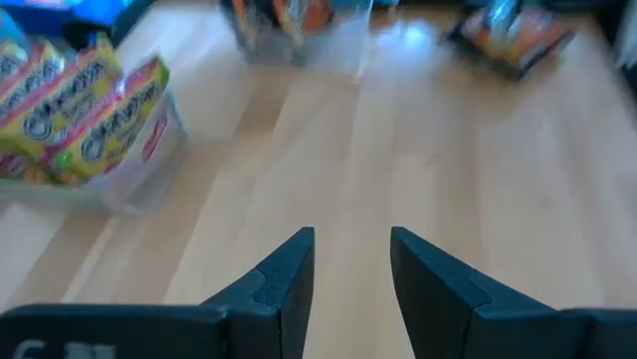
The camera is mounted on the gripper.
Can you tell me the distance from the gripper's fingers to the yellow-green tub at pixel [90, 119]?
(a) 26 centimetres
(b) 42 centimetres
a

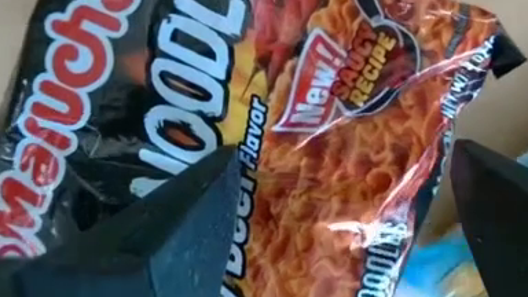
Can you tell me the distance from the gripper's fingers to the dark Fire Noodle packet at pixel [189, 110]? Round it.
4 centimetres

